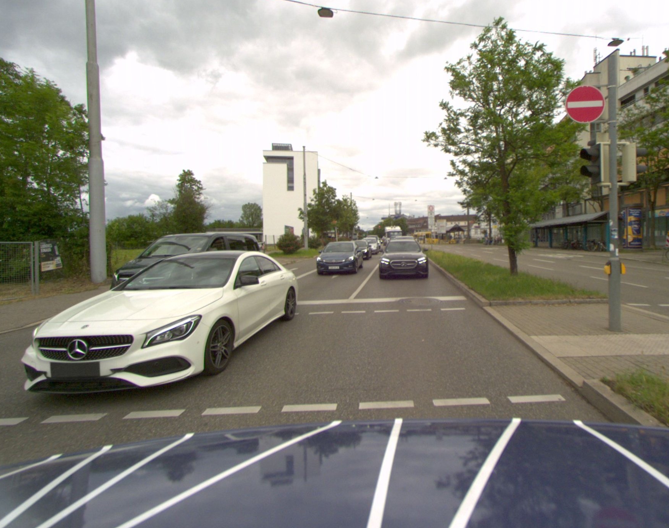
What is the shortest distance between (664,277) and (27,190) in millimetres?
25006

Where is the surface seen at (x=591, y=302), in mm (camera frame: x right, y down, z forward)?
(5600, 859, 6735)

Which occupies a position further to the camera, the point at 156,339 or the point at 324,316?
the point at 324,316

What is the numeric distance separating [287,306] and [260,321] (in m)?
1.45

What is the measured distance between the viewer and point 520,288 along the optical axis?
7.98m

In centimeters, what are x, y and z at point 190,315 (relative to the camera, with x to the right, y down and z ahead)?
(-157, 57, 441)

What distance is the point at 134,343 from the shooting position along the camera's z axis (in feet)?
12.7

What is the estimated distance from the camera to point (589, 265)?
1857 cm

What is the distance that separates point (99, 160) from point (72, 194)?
1.39 meters

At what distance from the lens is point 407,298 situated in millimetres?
9302

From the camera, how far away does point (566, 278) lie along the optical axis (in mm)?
12177

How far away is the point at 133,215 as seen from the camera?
59621 millimetres

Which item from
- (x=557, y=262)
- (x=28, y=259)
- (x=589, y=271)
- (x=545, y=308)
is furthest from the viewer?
(x=557, y=262)

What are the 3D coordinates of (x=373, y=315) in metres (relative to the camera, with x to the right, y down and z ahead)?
(0.92, 1.12, 7.69)

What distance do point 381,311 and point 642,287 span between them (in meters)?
9.10

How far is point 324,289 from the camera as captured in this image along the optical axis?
12.1 metres

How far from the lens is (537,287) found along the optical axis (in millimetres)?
8114

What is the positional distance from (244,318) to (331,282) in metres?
8.49

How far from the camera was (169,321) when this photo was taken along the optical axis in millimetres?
4260

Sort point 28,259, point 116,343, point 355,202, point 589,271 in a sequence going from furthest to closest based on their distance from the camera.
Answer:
1. point 355,202
2. point 589,271
3. point 28,259
4. point 116,343

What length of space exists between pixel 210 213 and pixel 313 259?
152 ft

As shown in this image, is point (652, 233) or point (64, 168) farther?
point (652, 233)
